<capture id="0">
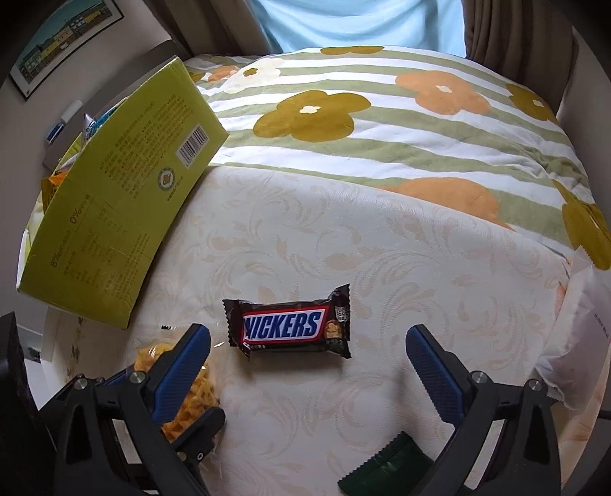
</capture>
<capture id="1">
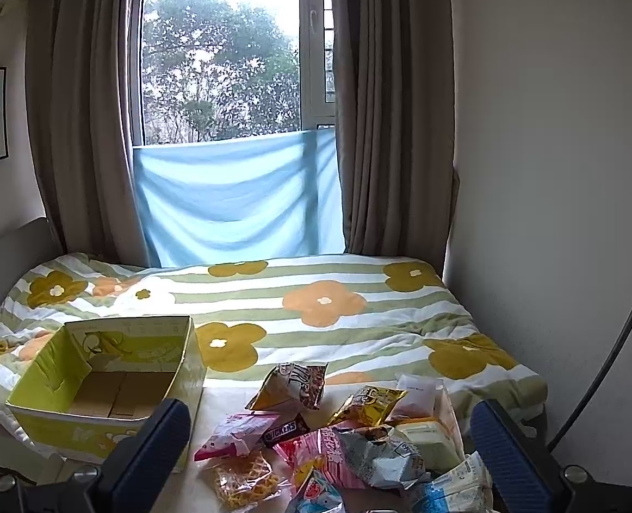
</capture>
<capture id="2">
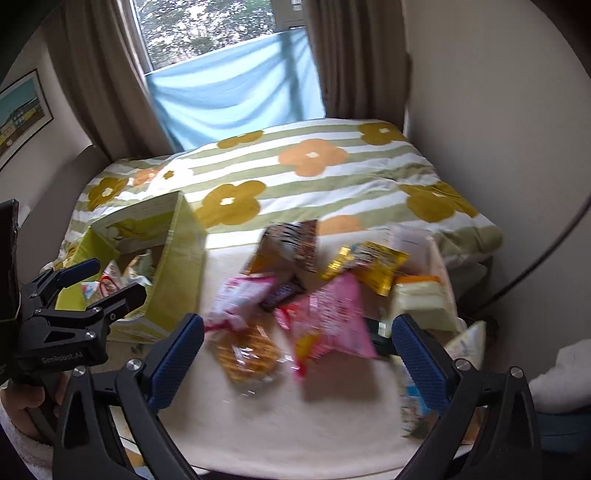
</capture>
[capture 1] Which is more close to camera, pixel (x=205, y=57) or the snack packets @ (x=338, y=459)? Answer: snack packets @ (x=338, y=459)
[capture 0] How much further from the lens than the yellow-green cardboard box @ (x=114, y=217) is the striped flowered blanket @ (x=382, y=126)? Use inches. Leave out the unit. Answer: 12.0
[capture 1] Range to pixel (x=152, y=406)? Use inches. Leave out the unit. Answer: 19.0
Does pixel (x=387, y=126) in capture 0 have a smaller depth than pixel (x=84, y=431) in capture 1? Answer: No
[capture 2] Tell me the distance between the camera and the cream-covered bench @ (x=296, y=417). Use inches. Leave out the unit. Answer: 9.3
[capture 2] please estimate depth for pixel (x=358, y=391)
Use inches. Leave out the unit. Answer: 9.6
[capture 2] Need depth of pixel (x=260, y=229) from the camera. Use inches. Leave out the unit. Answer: 27.2
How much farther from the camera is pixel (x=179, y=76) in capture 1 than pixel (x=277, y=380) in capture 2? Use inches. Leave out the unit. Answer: 47.4
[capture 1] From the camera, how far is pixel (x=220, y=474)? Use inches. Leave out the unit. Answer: 13.9
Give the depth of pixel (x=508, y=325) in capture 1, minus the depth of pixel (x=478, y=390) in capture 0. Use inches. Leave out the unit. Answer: 37.8
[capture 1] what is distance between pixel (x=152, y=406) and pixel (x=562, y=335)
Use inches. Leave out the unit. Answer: 39.4
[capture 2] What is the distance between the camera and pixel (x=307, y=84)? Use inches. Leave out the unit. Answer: 44.4
